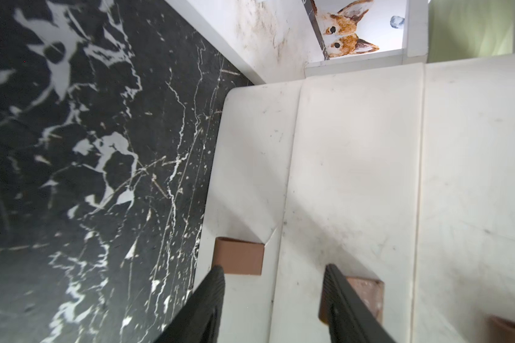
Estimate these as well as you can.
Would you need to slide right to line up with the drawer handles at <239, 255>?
No
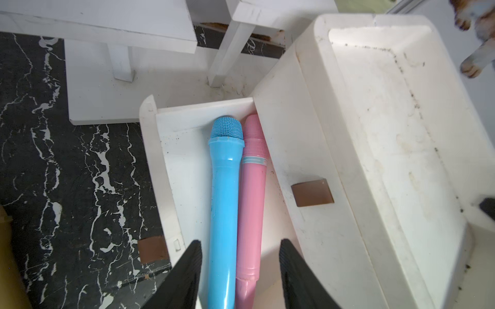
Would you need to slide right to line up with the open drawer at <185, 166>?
No
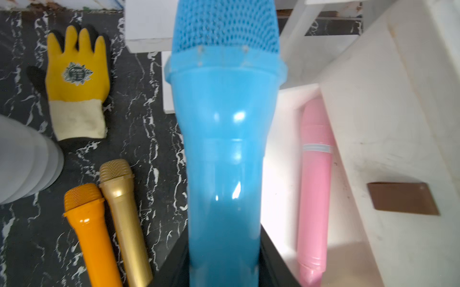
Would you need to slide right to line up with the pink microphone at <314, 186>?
Yes
